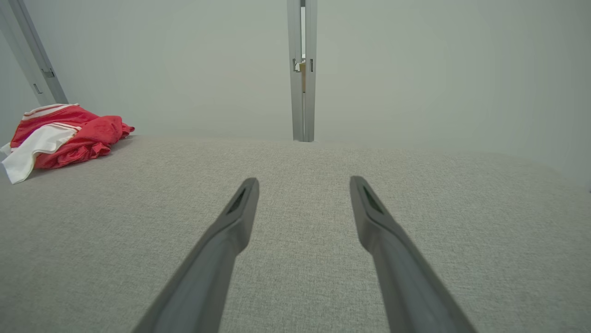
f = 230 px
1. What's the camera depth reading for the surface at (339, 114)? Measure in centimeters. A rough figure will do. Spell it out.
Seventy-four centimetres
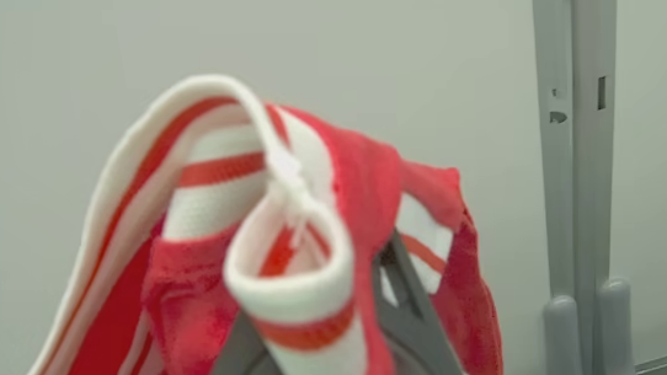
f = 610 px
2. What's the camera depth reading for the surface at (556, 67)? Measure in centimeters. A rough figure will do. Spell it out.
Fifty-seven centimetres
